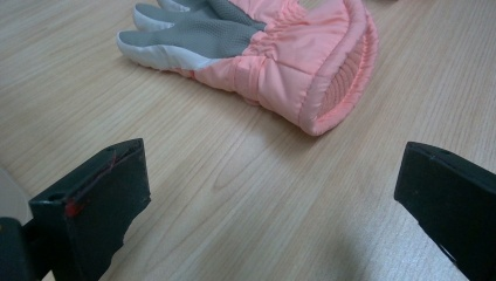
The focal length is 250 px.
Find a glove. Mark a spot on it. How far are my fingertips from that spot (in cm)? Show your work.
Where the fingertips would meet: pixel (269, 157), depth ≈ 11.4 cm
Glove: pixel (270, 50), depth ≈ 15.1 cm
Ahead = object depth − fingertip depth = 15.1 − 11.4 = 3.7 cm
Right of the fingertips ≈ 0.4 cm
Down from the fingertips ≈ -6.1 cm
Total distance = √(ahead² + right² + down²) = √(3.7² + 0.4² + (-6.1)²) = 7.1 cm
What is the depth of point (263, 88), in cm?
14.9
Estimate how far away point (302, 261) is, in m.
0.112
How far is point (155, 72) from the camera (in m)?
0.208
